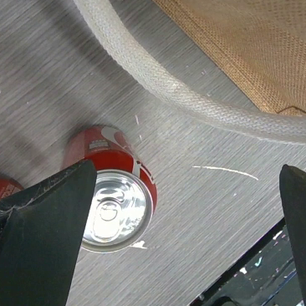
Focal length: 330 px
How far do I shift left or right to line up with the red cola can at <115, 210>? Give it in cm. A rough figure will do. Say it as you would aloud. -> Left by four centimetres.
